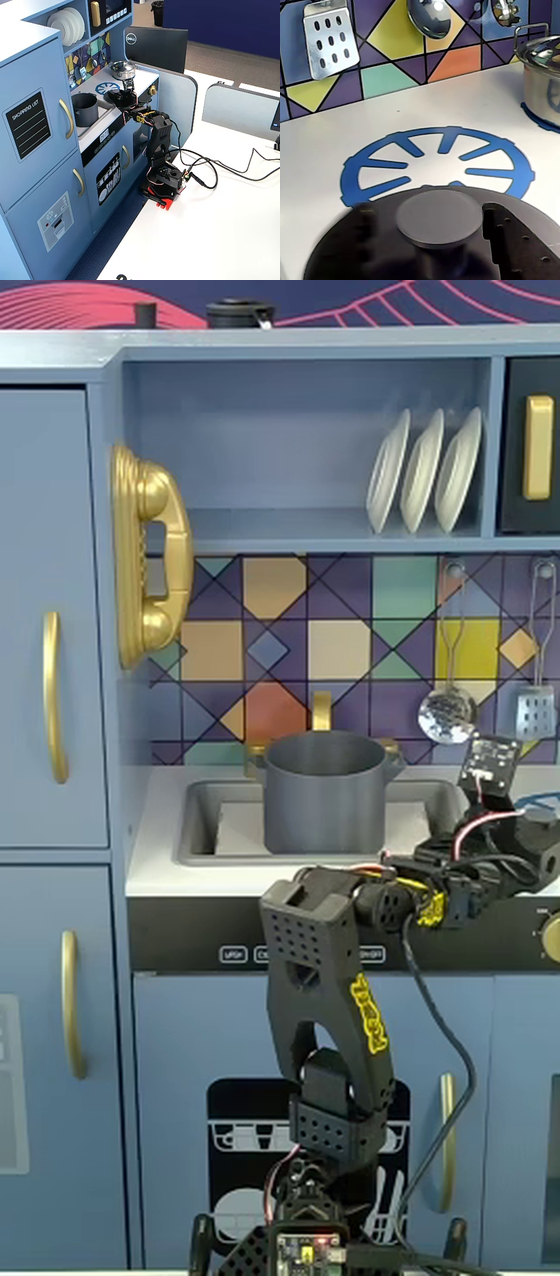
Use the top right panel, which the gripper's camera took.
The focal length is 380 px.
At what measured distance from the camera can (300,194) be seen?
7.94 inches

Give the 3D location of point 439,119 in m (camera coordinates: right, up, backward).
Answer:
(0.014, 0.014, -0.274)

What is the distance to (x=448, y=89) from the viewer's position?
32.7cm

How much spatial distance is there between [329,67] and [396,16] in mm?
72

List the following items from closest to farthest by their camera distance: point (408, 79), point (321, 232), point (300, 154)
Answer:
point (321, 232), point (300, 154), point (408, 79)

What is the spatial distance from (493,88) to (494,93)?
1.2 cm

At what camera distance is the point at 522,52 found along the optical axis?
0.270m

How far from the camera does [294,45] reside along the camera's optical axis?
26.8 centimetres

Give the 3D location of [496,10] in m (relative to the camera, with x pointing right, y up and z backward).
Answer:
(0.067, 0.115, -0.330)

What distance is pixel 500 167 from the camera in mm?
211

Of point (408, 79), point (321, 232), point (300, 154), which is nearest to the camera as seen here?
point (321, 232)

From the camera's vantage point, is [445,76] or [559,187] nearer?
[559,187]

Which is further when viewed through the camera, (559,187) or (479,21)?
(479,21)

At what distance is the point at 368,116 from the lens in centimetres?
28.6

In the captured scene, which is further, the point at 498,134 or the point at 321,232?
the point at 498,134

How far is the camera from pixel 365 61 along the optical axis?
30.0cm

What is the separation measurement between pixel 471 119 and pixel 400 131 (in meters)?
0.051

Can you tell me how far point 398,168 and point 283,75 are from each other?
4.69 inches

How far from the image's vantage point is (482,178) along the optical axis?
20.1 centimetres

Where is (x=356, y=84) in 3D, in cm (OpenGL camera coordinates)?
(-5.1, 4.4, -30.4)

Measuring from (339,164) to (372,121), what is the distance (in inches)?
2.31

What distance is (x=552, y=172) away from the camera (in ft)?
0.664

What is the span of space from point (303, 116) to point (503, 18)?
19.0cm
